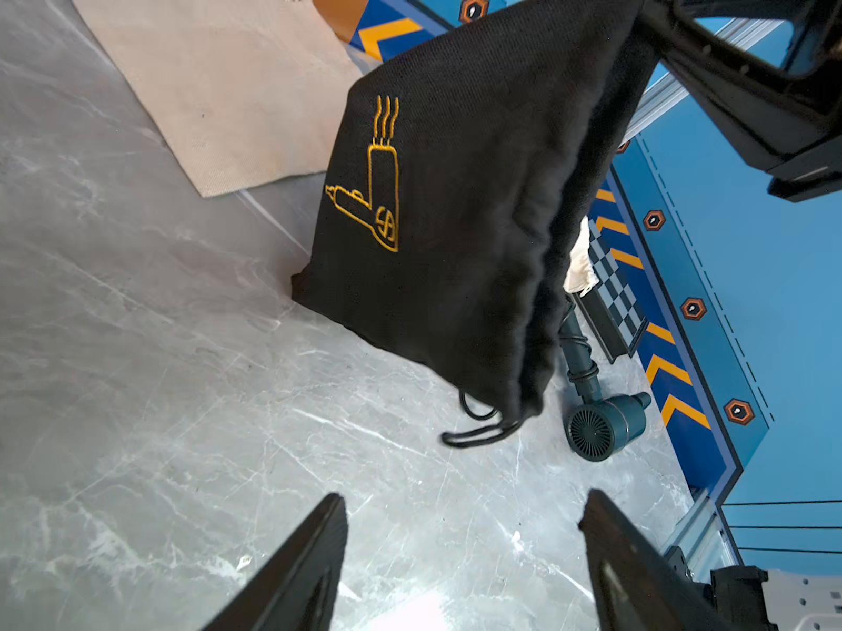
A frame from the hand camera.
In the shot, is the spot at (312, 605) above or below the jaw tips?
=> In the shot, the spot at (312, 605) is below the jaw tips.
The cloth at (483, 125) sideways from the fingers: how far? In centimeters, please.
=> Looks like 0.7 cm right.
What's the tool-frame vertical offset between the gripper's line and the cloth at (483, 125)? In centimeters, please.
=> 8.5 cm up.
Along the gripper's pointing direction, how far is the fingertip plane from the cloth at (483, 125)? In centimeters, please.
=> Looks like 11.1 cm.
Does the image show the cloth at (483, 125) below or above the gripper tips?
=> The cloth at (483, 125) appears above the gripper tips in the image.
